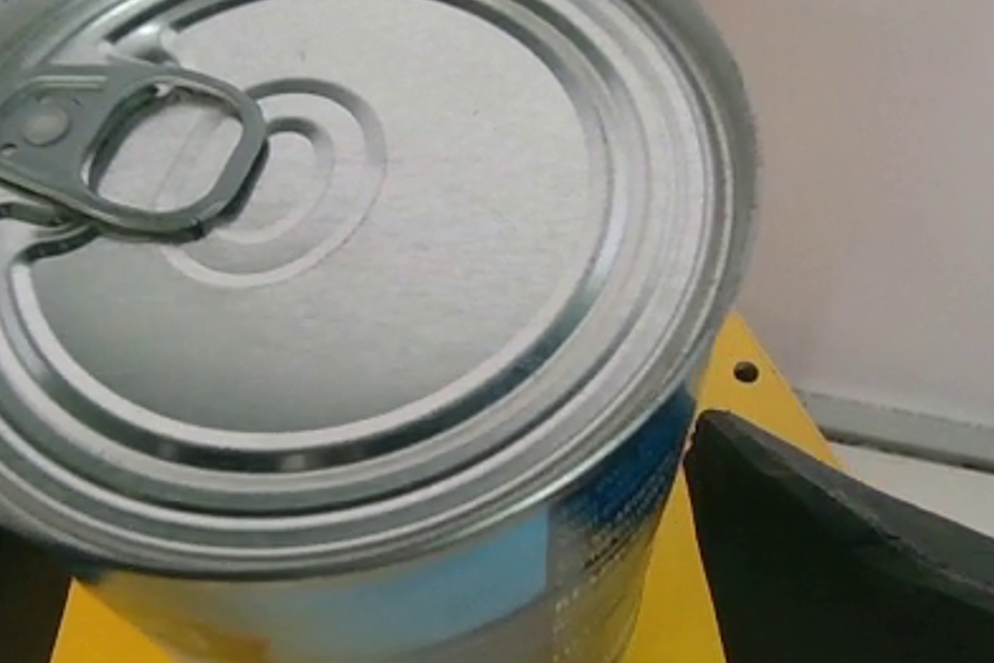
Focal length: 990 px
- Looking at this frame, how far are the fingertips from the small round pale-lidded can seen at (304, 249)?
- roughly 2.6 in
